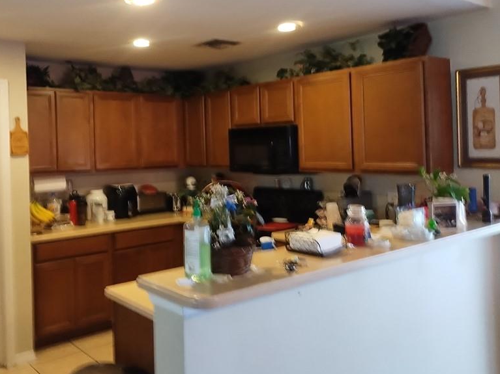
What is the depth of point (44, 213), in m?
4.063
